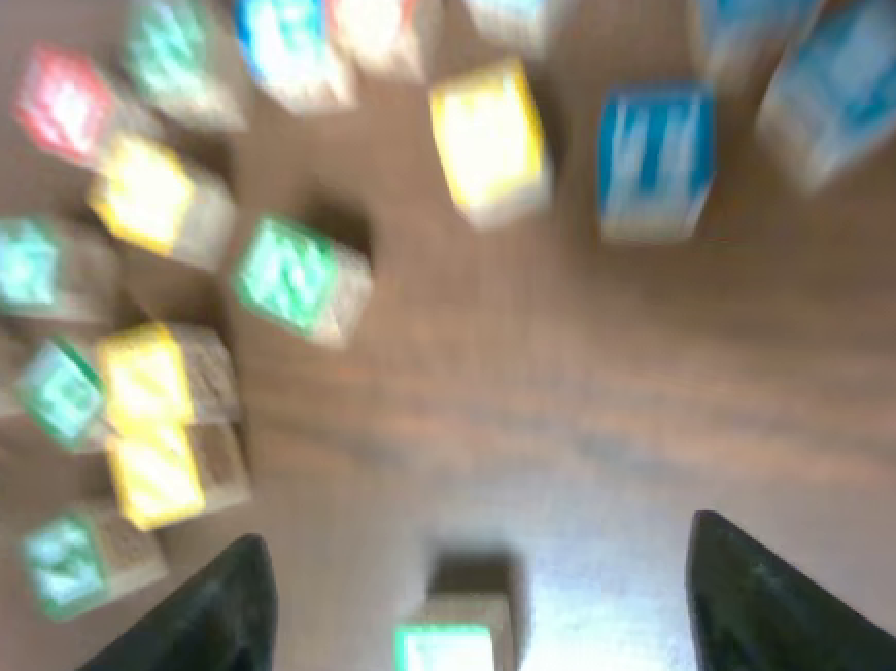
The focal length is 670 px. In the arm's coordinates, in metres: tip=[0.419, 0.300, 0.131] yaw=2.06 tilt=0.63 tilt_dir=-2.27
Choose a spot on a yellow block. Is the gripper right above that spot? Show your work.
Yellow block: at (480, 103)
Going straight down, the gripper lands at: (572, 505)
Error right in the image: about -0.021 m
Error up in the image: about 0.126 m
Image right, in the arm's axes = (cos(yaw), sin(yaw)) = (cos(2.06), sin(2.06)) = (-0.470, 0.883)
Image up, in the arm's axes = (-sin(yaw), cos(yaw)) = (-0.883, -0.470)
Move = error right * image right + error up * image up = -0.021 * (-0.470, 0.883) + 0.126 * (-0.883, -0.470) = (-0.101, -0.078) m
New position = tip + move = (0.419, 0.300) + (-0.101, -0.078) = (0.318, 0.222) m
Distance to move = sqrt((-0.101)^2 + (-0.078)^2) = 0.128 m
Lined up (within 0.02 m)? 0.128 >= 0.02, so no
